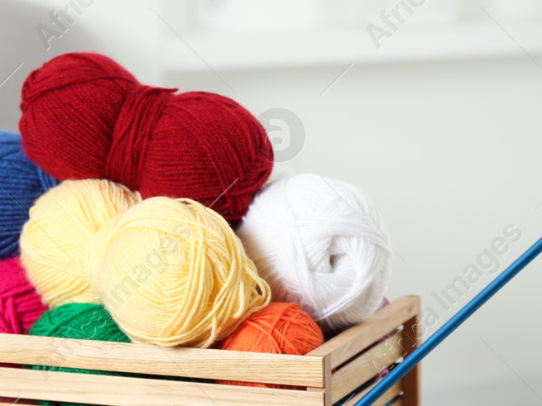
the white yarn skein located at 318,246 - width: 102 mm
est. distance the white yarn skein located at 318,246 to the pale yellow yarn skein located at 175,274: 115 mm
the dark red yarn skein located at 141,136 depth value: 1030 mm
